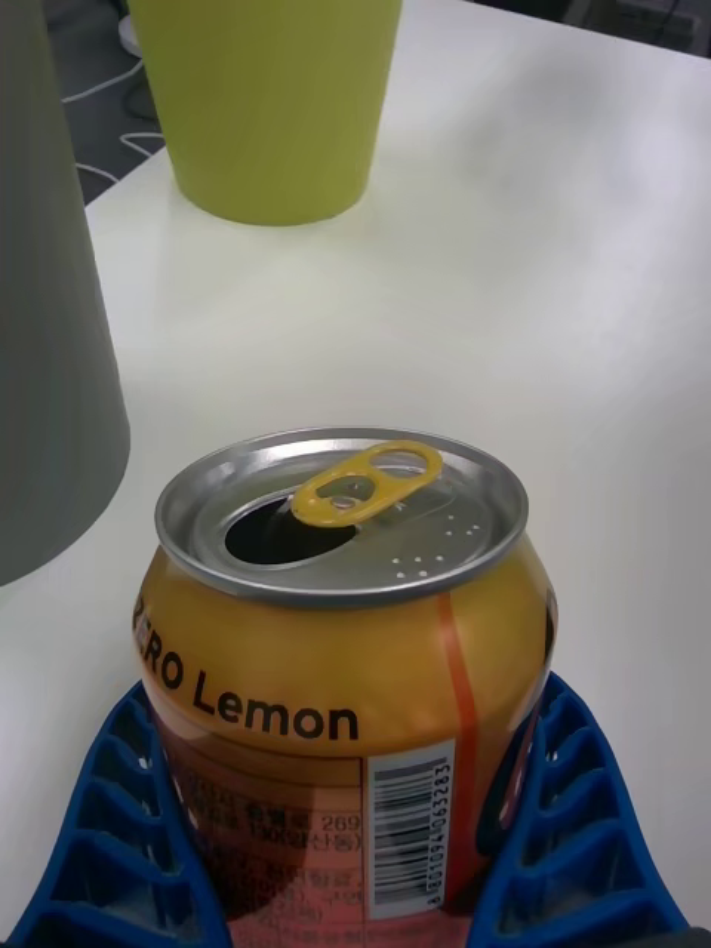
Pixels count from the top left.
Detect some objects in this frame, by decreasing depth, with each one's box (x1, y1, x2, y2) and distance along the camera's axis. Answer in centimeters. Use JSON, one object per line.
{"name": "green cup", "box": [130, 0, 401, 225], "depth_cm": 36.4}
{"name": "gray cup", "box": [0, 0, 129, 584], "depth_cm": 23.2}

